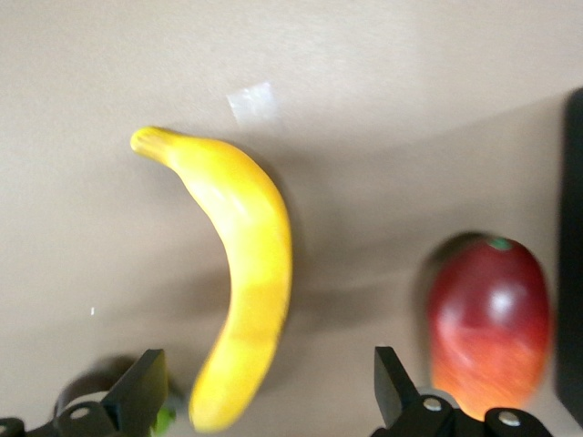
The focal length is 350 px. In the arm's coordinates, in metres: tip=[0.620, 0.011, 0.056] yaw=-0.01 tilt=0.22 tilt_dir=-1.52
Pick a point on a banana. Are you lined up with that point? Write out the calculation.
Banana: at (231, 188)
Spot straight below the gripper: (274, 323)
Gap right in the picture ≈ -0.020 m
Gap up in the picture ≈ 0.072 m
Picture right, in the arm's axes = (cos(yaw), sin(yaw)) = (cos(-0.01), sin(-0.01)) = (1.000, -0.010)
Picture up, in the arm's axes = (-sin(yaw), cos(yaw)) = (0.010, 1.000)
Move = gap right * picture right + gap up * picture up = -0.020 * (1.000, -0.010) + 0.072 * (0.010, 1.000) = (-0.019, 0.072) m
Target = tip + move = (0.620, 0.011) + (-0.019, 0.072) = (0.601, 0.083) m
Length of the move = sqrt((-0.019)^2 + 0.072^2) = 0.074 m
Lined up (within 0.02 m)? 0.074 >= 0.02, so no
